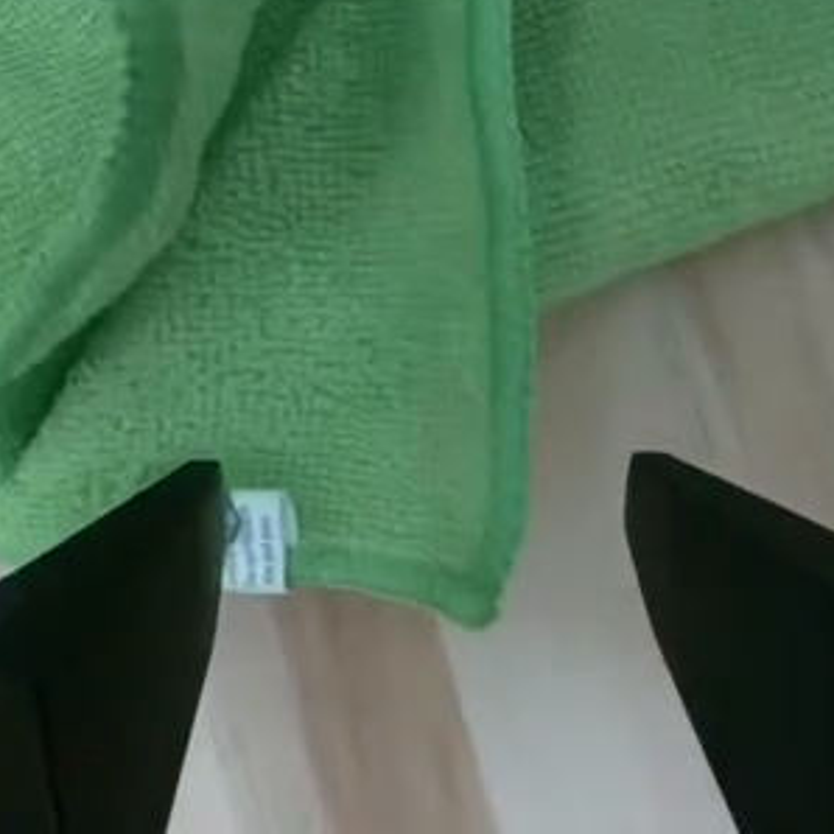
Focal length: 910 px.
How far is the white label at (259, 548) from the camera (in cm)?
12.4
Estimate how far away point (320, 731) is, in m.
0.147
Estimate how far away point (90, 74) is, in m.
0.131
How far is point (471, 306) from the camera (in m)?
0.124
